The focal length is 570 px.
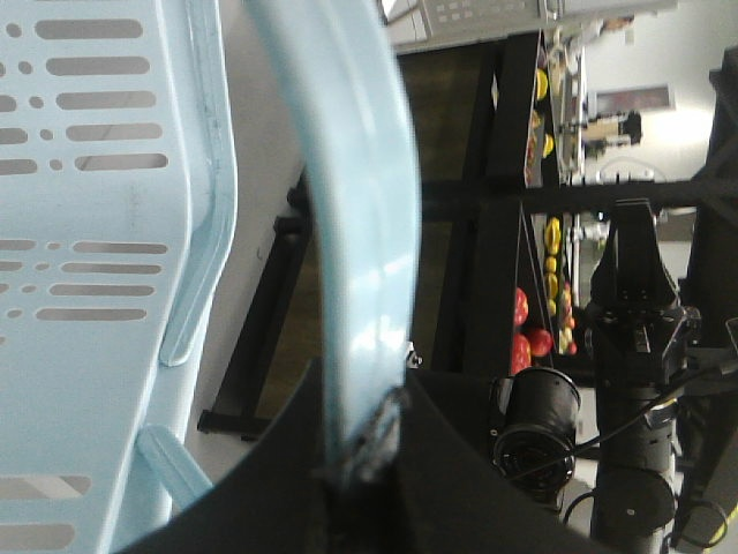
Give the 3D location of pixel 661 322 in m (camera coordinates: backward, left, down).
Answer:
(-0.383, -0.204, 0.045)

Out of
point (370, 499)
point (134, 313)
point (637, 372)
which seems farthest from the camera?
point (637, 372)

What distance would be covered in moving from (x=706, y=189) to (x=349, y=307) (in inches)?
60.76

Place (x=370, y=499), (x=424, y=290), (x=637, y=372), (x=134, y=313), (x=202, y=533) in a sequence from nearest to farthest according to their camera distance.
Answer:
(x=202, y=533) → (x=370, y=499) → (x=134, y=313) → (x=637, y=372) → (x=424, y=290)

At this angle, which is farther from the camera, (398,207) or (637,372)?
(637,372)

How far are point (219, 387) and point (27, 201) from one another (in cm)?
126.9

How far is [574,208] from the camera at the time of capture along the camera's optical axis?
1.439 metres

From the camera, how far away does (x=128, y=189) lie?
11.01 inches

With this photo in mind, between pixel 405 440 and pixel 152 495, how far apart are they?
5.92 inches

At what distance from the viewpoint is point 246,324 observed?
1.580 metres

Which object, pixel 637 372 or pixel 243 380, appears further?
pixel 243 380

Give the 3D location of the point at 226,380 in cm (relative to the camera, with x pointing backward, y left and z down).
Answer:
(-150.4, 34.1, 33.1)

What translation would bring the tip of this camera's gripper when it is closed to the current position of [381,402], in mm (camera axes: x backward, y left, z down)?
(28, -4, -6)

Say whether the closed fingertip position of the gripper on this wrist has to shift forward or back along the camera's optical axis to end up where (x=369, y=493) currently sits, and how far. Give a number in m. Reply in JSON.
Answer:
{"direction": "back", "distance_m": 0.034}

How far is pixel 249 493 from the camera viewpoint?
2.74 inches

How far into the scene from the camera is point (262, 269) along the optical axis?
165.4 centimetres

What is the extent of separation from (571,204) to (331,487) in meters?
1.486

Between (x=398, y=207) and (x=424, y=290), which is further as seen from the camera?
(x=424, y=290)

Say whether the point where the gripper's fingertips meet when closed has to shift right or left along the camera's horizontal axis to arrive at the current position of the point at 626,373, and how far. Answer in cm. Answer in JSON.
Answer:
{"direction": "right", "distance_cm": 18.3}

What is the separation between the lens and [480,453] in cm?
40.8

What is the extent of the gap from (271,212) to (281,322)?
33.9cm

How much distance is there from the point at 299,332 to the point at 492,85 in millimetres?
998

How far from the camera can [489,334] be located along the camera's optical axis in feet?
4.228

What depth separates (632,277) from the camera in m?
0.389

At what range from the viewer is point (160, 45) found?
26.0 cm

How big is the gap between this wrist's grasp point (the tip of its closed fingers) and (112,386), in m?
0.143

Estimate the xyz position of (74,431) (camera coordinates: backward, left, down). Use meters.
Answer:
(-0.207, 0.102, 0.064)
